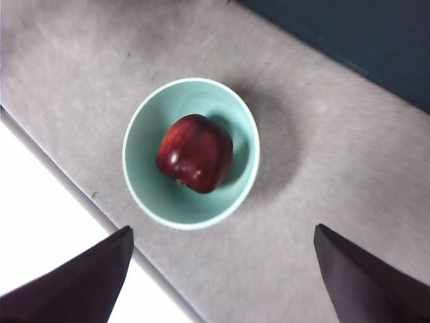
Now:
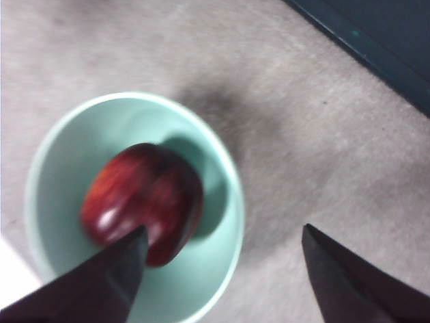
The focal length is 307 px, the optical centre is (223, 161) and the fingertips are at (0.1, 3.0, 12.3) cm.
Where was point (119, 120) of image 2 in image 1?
[177, 105]
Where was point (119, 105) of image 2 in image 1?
[177, 92]
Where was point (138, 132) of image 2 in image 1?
[189, 111]
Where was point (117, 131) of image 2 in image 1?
[175, 114]
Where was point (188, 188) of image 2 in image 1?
[222, 138]
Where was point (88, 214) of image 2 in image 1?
[161, 154]
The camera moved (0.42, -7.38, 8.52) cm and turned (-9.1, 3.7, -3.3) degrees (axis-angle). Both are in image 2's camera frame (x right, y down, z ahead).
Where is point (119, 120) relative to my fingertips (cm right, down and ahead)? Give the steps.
Match in image 1: (177, 105)
Lens distortion: small
Without the rotation = (177, 105) rotated by (9.1, -3.7, 3.3) degrees = (159, 48)
Disparity in y = 48 − 120 = -72 px
Pixels from centre = 48 − 161 = -113 px
Depth = (focal length × move down − pixels from centre × move ahead) ÷ disparity = (307 × (-7.38) − (-113) × 8.52) ÷ (-72) = (-2265.66 − (-962.76)) ÷ (-72) = -1302.9 ÷ (-72) = 18.1 cm
Right of the camera = (x − centre x) × depth ÷ focal length = (119 − 223) × 18.1 ÷ 307 = -6.1 cm
Down from the camera = (y − centre y) × depth ÷ focal length = (120 − 161) × 18.1 ÷ 307 = -2.4 cm
Offset = (right, down, depth) − fingertips = (-6.1, -2.4, 18.1) − (0.1, 3.0, 12.3) = (-6.2, -5.4, 5.8) cm
Would the fingertips close on that exact spot? no
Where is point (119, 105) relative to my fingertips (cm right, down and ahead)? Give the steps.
Match in image 1: (177, 92)
Lens distortion: small
Without the rotation = (177, 92) rotated by (9.1, -3.7, 3.3) degrees = (159, 34)
Disparity in y = 34 − 105 = -71 px
Pixels from centre = 34 − 161 = -127 px
Depth = (focal length × move down − pixels from centre × move ahead) ÷ disparity = (307 × (-7.38) − (-127) × 8.52) ÷ (-71) = (-2265.66 − (-1082.04)) ÷ (-71) = -1183.62 ÷ (-71) = 16.7 cm
Right of the camera = (x − centre x) × depth ÷ focal length = (119 − 223) × 16.7 ÷ 307 = -5.7 cm
Down from the camera = (y − centre y) × depth ÷ focal length = (105 − 161) × 16.7 ÷ 307 = -3.0 cm
Offset = (right, down, depth) − fingertips = (-5.7, -3.0, 16.7) − (0.1, 3.0, 12.3) = (-5.8, -6.0, 4.4) cm
Would the fingertips close on that exact spot? no
